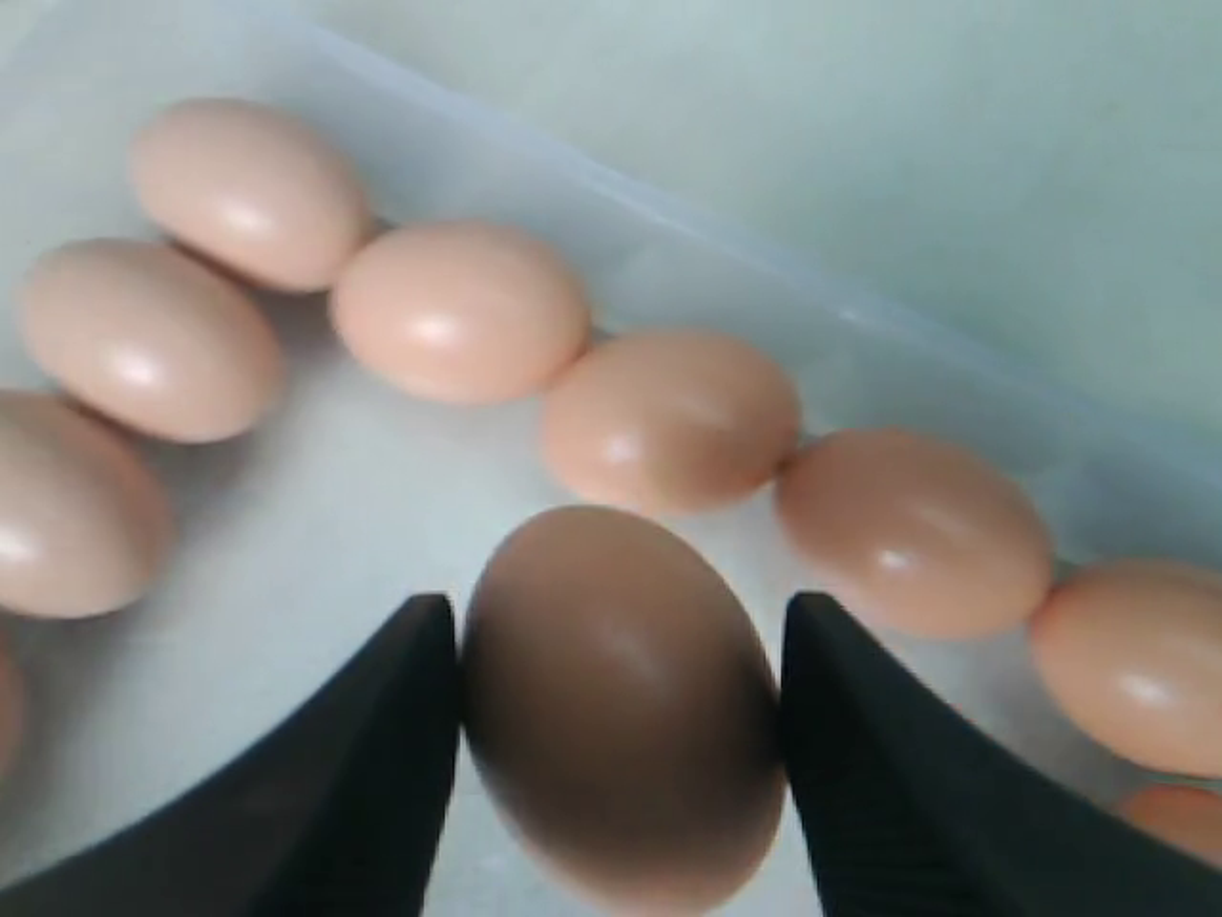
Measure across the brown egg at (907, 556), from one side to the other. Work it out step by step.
Physical size ≈ 4.0 cm
Opposite edges: (888, 625), (941, 441)
Size in the image = sqrt((941 - 888)^2 + (625 - 441)^2) = 191 px
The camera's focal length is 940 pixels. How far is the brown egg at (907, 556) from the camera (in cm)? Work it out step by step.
Distance from the camera = focal length * physical size / size in the image = 940 * 4.0 / 191 = 19.7 cm
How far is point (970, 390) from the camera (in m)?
0.25
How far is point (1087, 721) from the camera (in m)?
0.19
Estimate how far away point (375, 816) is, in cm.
8.4
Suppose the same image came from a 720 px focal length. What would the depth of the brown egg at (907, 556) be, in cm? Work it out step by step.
Distance from the camera = focal length * physical size / size in the image = 720 * 4.0 / 191 = 15.1 cm
